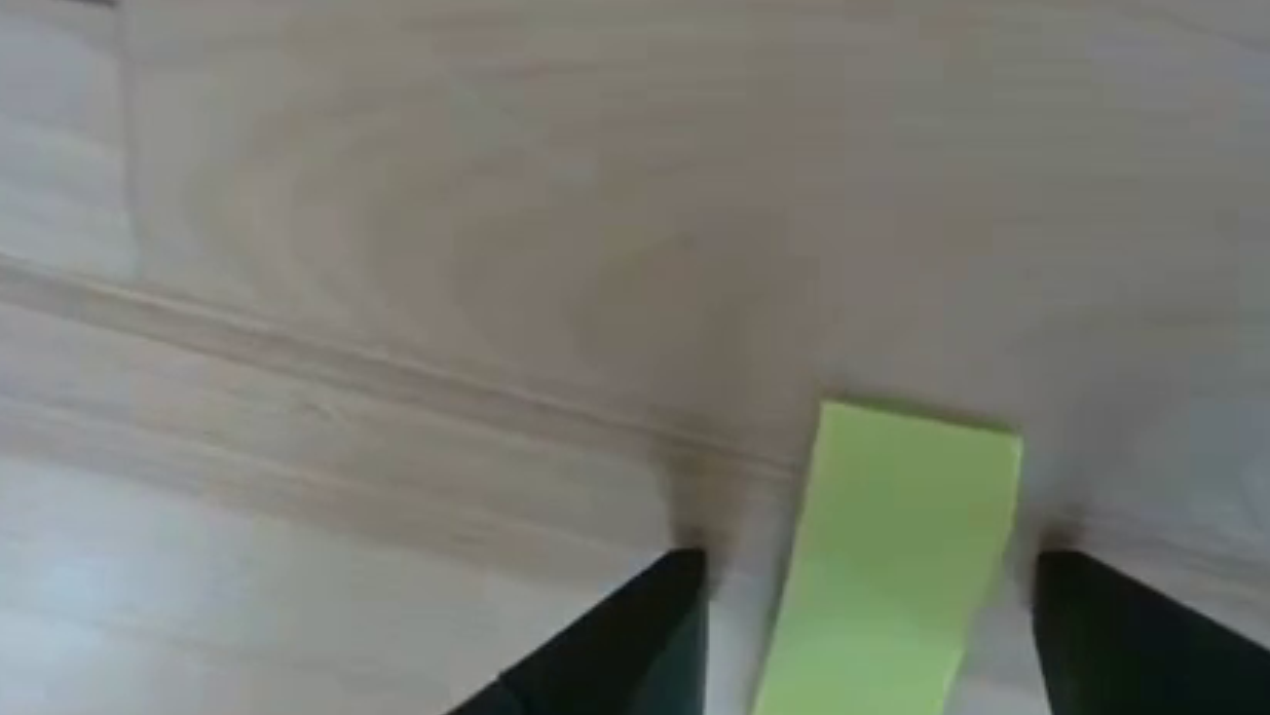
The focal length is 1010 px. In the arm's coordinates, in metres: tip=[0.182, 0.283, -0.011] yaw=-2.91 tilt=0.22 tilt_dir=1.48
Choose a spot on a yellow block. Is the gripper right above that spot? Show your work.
Yellow block: at (880, 602)
Where the gripper would land: (882, 591)
Offset right in the picture: about 0.000 m
Offset up in the picture: about 0.001 m
Picture right, in the arm's axes = (cos(yaw), sin(yaw)) = (cos(-2.91), sin(-2.91)) = (-0.973, -0.230)
Picture up, in the arm's axes = (-sin(yaw), cos(yaw)) = (0.230, -0.973)
Move = offset right * picture right + offset up * picture up = 0.000 * (-0.973, -0.230) + 0.001 * (0.230, -0.973) = (0.000, -0.001) m
Goal = tip + move = (0.182, 0.283) + (0.000, -0.001) = (0.182, 0.282) m
Length of the move = sqrt(0.000^2 + (-0.001)^2) = 0.001 m
Lined up (within 0.02 m)? 0.001 < 0.02, so yes
